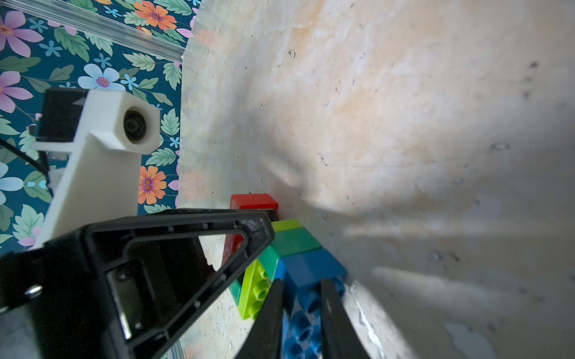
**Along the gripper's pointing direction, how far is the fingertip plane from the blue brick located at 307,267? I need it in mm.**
Approximately 7 mm.

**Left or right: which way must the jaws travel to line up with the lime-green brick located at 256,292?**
Left.

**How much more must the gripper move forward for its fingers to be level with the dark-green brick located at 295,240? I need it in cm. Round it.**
Approximately 3 cm.

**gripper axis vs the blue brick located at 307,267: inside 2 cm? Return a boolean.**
True

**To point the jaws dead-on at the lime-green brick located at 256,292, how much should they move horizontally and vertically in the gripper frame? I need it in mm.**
Left: 24 mm, down: 23 mm.

